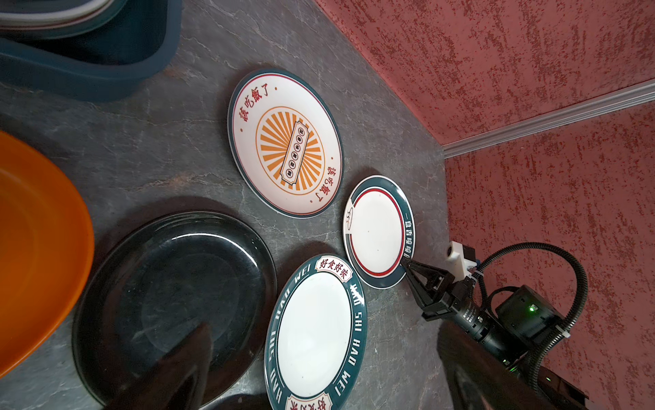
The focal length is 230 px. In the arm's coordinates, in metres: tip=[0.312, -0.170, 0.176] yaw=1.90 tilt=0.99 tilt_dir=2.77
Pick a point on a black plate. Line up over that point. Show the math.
Black plate: at (189, 271)
Spot straight below the gripper: (194, 296)
Offset right in the picture: about -0.006 m
Offset up in the picture: about 0.021 m
Picture right, in the arm's axes = (cos(yaw), sin(yaw)) = (cos(1.90), sin(1.90)) = (-0.323, 0.946)
Picture up, in the arm's axes = (-sin(yaw), cos(yaw)) = (-0.946, -0.323)
Move = offset right * picture right + offset up * picture up = -0.006 * (-0.323, 0.946) + 0.021 * (-0.946, -0.323) = (-0.018, -0.012) m
Goal = tip + move = (0.312, -0.170) + (-0.018, -0.012) = (0.294, -0.182) m
Distance to move = sqrt((-0.018)^2 + (-0.012)^2) = 0.022 m
Lined up before the move (within 0.02 m)? 0.022 >= 0.02, so no
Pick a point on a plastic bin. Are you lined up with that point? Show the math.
Plastic bin: at (94, 66)
Spot straight below the gripper: (194, 296)
Offset right in the picture: about -0.085 m
Offset up in the picture: about 0.126 m
Picture right, in the arm's axes = (cos(yaw), sin(yaw)) = (cos(1.90), sin(1.90)) = (-0.323, 0.946)
Picture up, in the arm's axes = (-sin(yaw), cos(yaw)) = (-0.946, -0.323)
Move = offset right * picture right + offset up * picture up = -0.085 * (-0.323, 0.946) + 0.126 * (-0.946, -0.323) = (-0.092, -0.121) m
Goal = tip + move = (0.312, -0.170) + (-0.092, -0.121) = (0.220, -0.291) m
Distance to move = sqrt((-0.092)^2 + (-0.121)^2) = 0.152 m
Lined up (within 0.02 m)? 0.152 >= 0.02, so no
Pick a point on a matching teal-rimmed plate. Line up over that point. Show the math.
Matching teal-rimmed plate: at (317, 328)
Spot straight below the gripper: (194, 296)
Offset right in the picture: about 0.151 m
Offset up in the picture: about -0.050 m
Picture right, in the arm's axes = (cos(yaw), sin(yaw)) = (cos(1.90), sin(1.90)) = (-0.323, 0.946)
Picture up, in the arm's axes = (-sin(yaw), cos(yaw)) = (-0.946, -0.323)
Move = offset right * picture right + offset up * picture up = 0.151 * (-0.323, 0.946) + (-0.050) * (-0.946, -0.323) = (-0.001, 0.159) m
Goal = tip + move = (0.312, -0.170) + (-0.001, 0.159) = (0.311, -0.011) m
Distance to move = sqrt((-0.001)^2 + 0.159^2) = 0.159 m
Lined up before the move (within 0.02 m)? 0.159 >= 0.02, so no
